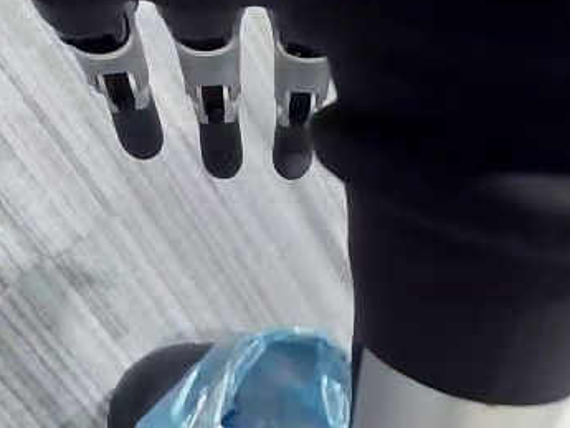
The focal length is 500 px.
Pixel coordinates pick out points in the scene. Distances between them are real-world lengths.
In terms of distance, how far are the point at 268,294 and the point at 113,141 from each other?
28.9 cm

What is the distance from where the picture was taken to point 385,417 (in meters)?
0.062

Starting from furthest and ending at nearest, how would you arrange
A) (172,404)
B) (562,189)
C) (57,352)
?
(57,352)
(172,404)
(562,189)

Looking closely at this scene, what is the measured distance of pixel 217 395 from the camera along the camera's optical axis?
398 millimetres

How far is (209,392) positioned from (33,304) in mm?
251

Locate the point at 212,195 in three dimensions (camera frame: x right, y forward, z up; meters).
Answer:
(-0.099, 0.684, 0.023)

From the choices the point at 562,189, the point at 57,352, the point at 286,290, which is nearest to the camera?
the point at 562,189

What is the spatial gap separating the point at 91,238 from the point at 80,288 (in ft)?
0.191

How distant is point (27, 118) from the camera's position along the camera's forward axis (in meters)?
0.568

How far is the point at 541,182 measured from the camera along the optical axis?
1.75 inches

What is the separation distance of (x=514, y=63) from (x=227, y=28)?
109mm

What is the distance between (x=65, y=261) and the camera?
0.566 metres

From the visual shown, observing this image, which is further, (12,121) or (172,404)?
(12,121)

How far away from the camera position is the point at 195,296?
0.647 metres

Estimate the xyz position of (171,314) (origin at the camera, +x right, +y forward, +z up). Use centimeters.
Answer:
(-14.3, 62.4, -12.8)

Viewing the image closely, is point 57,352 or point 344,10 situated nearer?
point 344,10

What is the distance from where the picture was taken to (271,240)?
727 millimetres

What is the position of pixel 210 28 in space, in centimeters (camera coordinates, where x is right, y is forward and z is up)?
(-2.0, 13.7, 4.9)

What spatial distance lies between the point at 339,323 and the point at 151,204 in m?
0.345

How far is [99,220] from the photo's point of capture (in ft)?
1.952

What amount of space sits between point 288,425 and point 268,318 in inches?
7.65

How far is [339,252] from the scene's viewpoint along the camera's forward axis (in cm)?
79.9

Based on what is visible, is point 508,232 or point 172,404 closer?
point 508,232
